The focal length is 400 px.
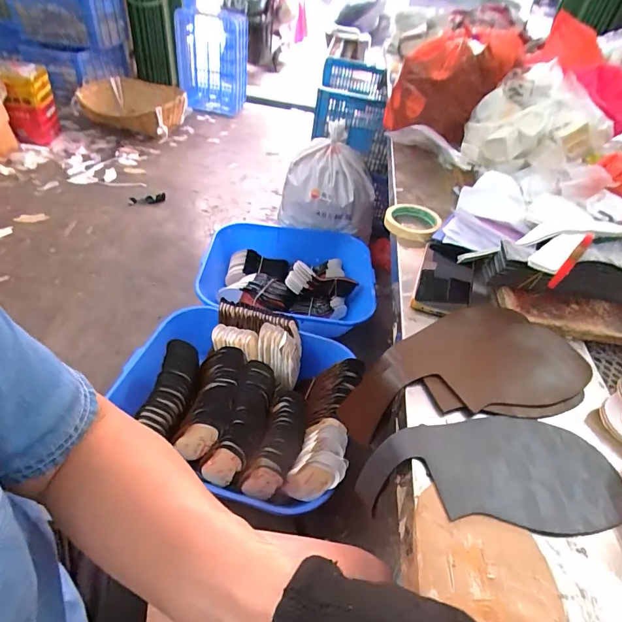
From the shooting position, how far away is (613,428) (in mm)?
417

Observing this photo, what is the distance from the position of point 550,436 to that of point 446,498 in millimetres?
138

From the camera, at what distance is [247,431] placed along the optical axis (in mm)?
893

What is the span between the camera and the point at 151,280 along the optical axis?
5.004 feet

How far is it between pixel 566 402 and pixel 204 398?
753 mm

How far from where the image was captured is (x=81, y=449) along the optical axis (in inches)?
10.05

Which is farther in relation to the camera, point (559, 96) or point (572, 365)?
point (559, 96)

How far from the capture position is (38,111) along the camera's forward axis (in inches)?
80.94

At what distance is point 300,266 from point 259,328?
434mm

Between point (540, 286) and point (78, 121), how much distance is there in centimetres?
266.7

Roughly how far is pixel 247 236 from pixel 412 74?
94.3 cm

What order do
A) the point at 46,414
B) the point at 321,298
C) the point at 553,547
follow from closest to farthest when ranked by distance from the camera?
1. the point at 46,414
2. the point at 553,547
3. the point at 321,298

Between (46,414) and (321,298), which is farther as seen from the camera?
(321,298)

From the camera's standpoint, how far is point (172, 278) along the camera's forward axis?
161.0cm

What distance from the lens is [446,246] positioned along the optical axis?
624mm

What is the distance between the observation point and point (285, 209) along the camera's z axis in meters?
1.65

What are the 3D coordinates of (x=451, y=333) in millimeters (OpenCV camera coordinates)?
(166, 27, 479)

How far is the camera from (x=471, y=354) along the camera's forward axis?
458 millimetres

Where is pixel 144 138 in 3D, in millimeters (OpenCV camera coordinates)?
(-1010, -1050, 2452)

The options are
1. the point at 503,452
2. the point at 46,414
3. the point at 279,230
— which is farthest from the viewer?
the point at 279,230

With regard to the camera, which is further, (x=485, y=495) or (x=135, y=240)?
(x=135, y=240)

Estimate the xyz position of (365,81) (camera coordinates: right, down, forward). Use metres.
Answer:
(0.289, -1.214, 2.140)

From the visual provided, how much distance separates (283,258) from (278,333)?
697 mm
